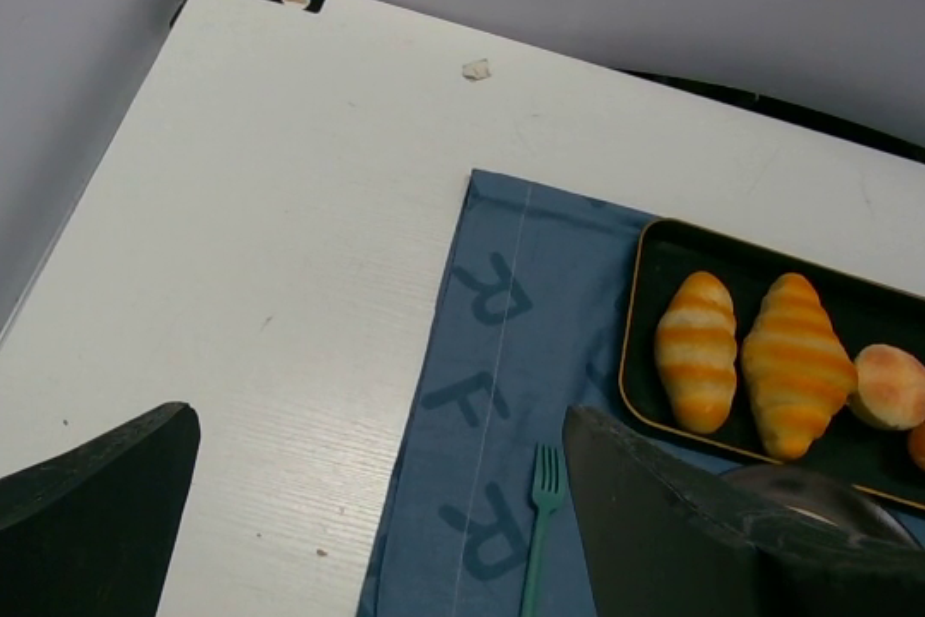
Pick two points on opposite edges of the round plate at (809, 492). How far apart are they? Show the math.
True size: about 12.6 cm
Edges: (746, 466), (914, 538)
Size in pixels = sqrt((914 - 746)^2 + (538 - 466)^2) = 183 px
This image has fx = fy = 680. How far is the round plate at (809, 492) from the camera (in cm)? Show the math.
Distance from the camera = focal length * true size / size in pixels = 680 * 12.6 / 183 = 46.8 cm
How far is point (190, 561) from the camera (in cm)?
42.2
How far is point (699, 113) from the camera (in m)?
0.626
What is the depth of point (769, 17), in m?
0.581
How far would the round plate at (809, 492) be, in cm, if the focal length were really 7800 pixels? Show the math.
Distance from the camera = focal length * true size / size in pixels = 7800 * 12.6 / 183 = 537.0 cm
